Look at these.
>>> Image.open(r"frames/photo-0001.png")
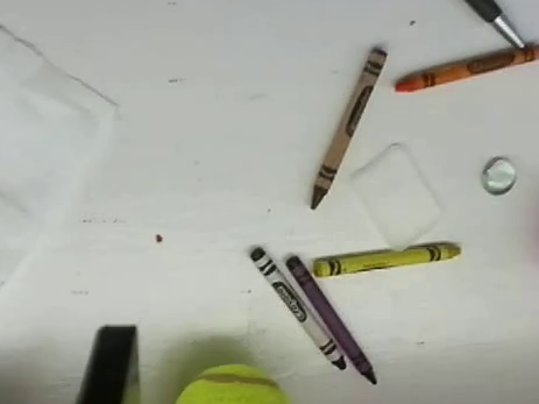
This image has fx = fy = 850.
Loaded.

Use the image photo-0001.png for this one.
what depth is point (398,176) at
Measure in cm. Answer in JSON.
{"answer_cm": 48.8}

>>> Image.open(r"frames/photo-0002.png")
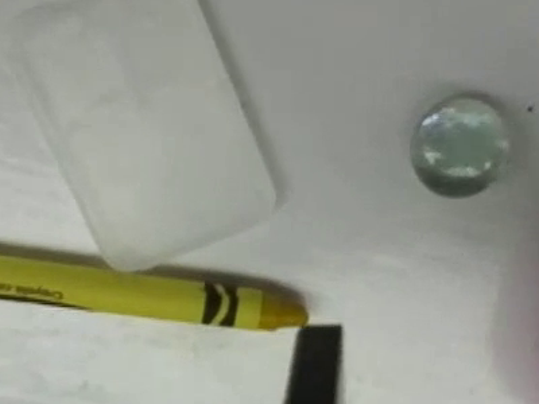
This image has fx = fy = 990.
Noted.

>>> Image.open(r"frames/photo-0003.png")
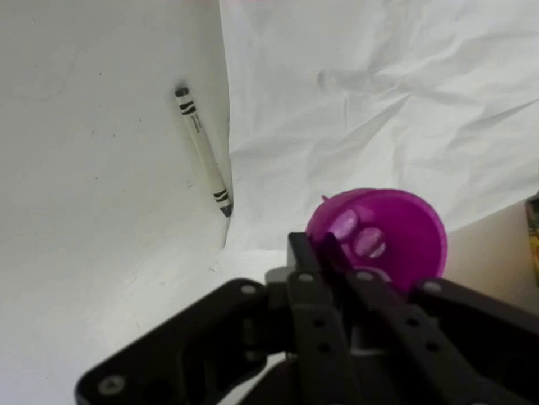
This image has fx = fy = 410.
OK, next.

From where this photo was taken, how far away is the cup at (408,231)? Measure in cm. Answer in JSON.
{"answer_cm": 19.0}

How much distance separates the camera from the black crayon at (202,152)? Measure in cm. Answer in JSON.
{"answer_cm": 26.3}

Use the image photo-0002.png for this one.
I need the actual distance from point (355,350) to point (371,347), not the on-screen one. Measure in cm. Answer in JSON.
{"answer_cm": 0.4}

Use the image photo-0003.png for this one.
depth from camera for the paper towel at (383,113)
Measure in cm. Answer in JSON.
{"answer_cm": 26.0}

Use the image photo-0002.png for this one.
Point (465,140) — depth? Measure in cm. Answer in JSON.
{"answer_cm": 20.4}

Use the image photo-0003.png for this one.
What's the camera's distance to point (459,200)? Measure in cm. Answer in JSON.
{"answer_cm": 28.4}

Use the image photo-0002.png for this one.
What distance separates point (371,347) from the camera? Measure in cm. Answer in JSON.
{"answer_cm": 21.5}

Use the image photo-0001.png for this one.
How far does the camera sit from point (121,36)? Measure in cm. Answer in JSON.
{"answer_cm": 43.0}

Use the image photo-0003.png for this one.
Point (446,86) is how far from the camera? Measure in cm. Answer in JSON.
{"answer_cm": 25.8}

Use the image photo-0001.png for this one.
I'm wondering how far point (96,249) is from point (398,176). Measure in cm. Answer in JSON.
{"answer_cm": 17.4}

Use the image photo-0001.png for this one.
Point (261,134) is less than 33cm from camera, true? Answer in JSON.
{"answer": false}

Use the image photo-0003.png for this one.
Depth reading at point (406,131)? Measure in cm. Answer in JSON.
{"answer_cm": 26.5}

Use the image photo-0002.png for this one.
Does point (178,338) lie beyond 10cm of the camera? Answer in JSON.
{"answer": true}

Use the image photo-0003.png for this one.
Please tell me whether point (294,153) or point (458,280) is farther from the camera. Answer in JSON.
{"answer": "point (458,280)"}

